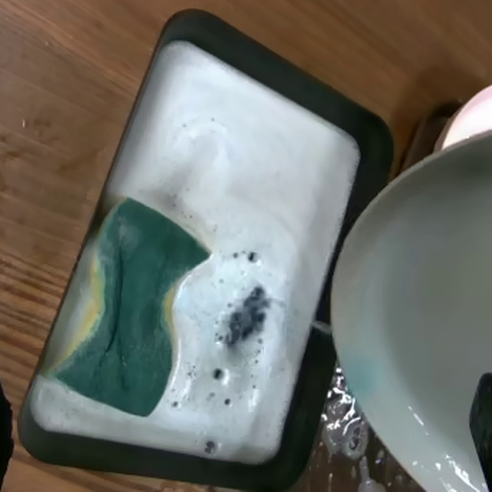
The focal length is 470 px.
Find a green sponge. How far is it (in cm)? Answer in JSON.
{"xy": [127, 328], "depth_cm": 26.6}
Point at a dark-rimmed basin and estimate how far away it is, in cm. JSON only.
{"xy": [198, 43], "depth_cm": 30.8}
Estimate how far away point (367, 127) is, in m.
0.359
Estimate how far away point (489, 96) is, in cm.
39.7
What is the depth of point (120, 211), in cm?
25.8
